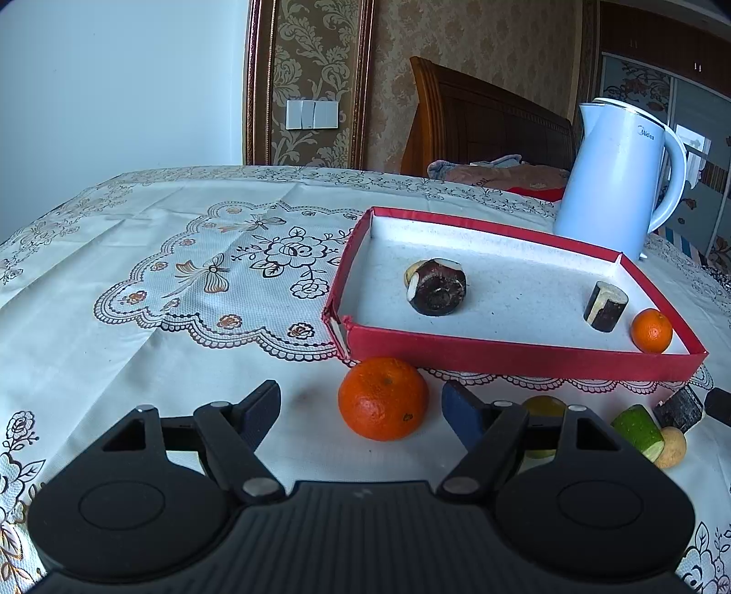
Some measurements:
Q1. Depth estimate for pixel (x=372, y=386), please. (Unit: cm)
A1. 15.4 cm.

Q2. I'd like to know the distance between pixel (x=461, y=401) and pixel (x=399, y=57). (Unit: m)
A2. 1.305 m.

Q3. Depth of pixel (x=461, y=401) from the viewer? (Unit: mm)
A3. 116 mm.

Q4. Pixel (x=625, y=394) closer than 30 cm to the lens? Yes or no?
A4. Yes.

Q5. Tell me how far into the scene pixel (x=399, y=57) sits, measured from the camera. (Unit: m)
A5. 1.015 m.

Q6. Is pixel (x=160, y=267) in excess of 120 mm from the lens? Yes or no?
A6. Yes.

